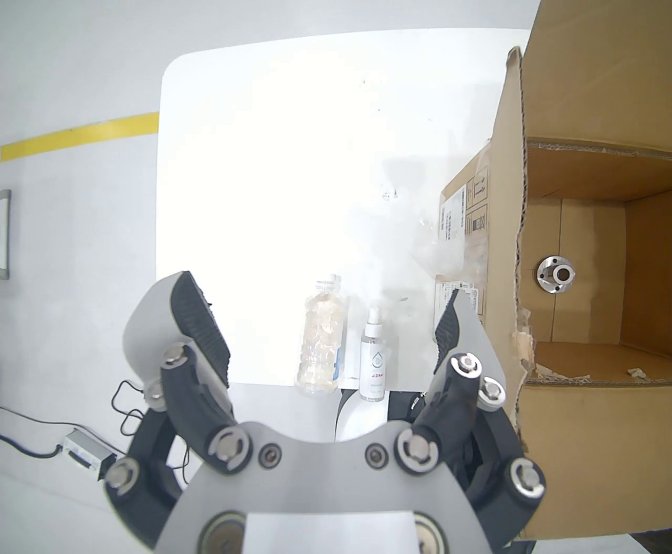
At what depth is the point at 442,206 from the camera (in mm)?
344

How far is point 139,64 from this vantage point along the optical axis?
102.4 centimetres

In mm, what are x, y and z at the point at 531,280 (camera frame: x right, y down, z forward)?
(310, 1, 369)

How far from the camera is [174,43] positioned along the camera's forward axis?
1.002 m

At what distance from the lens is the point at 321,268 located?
37.8 cm

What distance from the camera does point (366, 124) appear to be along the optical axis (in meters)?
0.363

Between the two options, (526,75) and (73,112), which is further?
(73,112)

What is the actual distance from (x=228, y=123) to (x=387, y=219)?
0.937 ft

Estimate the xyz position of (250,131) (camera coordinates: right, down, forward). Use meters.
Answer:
(-0.117, -0.225, 0.375)

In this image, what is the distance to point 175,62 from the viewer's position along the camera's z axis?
1.240ft

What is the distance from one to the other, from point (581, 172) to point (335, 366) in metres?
0.399

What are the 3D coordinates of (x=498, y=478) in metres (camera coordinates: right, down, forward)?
(0.048, 0.056, 0.066)

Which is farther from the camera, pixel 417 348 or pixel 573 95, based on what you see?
pixel 417 348

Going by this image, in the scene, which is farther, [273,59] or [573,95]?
[273,59]

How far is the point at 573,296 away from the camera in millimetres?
364

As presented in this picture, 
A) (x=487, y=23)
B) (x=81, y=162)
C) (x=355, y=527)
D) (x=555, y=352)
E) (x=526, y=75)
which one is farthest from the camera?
(x=81, y=162)

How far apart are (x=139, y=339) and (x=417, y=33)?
51.2 centimetres

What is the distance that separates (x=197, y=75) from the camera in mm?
376

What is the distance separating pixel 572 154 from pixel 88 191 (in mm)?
1639

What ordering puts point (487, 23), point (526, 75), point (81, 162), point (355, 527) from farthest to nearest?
point (81, 162)
point (487, 23)
point (526, 75)
point (355, 527)

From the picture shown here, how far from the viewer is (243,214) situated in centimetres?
38.2

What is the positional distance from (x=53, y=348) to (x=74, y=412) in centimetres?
32.5

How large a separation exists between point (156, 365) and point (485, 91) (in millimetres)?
498
